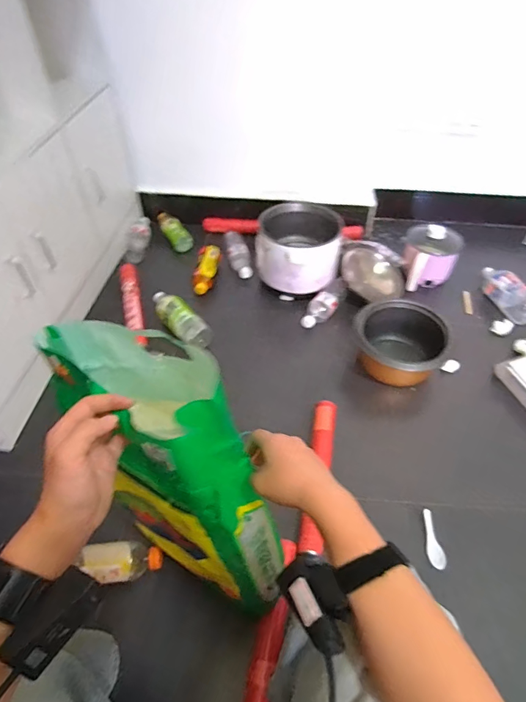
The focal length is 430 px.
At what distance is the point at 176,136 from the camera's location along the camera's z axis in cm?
159.5

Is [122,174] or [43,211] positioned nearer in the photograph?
[43,211]

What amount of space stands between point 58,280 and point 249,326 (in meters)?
0.524

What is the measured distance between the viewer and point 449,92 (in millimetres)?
1661

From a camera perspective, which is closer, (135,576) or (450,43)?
(135,576)

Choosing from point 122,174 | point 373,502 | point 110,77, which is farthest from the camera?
point 122,174

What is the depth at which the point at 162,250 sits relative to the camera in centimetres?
158.7

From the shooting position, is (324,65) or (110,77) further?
(324,65)

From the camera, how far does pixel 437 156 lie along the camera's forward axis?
1.769 m

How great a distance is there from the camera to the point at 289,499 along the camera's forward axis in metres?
0.377

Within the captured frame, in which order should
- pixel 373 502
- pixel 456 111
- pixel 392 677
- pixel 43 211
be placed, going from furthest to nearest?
pixel 456 111, pixel 43 211, pixel 373 502, pixel 392 677

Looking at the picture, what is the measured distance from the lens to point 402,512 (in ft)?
2.890

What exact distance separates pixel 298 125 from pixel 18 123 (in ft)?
3.469

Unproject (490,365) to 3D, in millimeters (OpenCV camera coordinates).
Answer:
(641, 51, 1182)

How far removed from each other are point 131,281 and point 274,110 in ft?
2.907

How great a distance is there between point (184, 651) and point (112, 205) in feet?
4.268

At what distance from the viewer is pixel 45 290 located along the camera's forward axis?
106.6cm

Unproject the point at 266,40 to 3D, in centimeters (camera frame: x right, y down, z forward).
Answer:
(1.6, -103.1, 156.3)

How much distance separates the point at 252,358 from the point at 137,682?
0.782m

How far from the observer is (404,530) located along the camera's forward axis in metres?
0.861

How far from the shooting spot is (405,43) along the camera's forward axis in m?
1.604

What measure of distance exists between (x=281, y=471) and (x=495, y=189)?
1.815m

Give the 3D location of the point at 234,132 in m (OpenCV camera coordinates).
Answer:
(-0.103, -0.797, 1.691)
